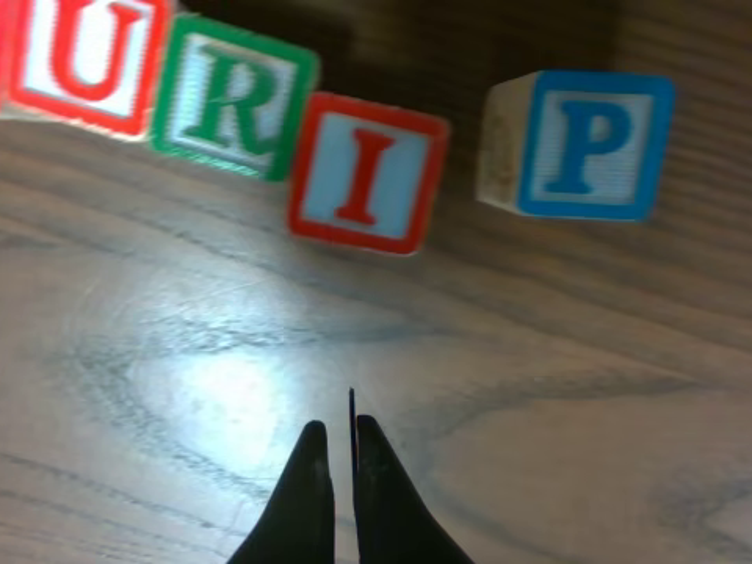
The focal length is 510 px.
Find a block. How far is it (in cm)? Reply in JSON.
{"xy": [575, 124], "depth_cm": 10.5}
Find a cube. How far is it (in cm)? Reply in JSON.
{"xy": [237, 75], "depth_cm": 10.2}
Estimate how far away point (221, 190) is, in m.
0.138
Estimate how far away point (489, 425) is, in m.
0.157
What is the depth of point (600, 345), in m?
0.150
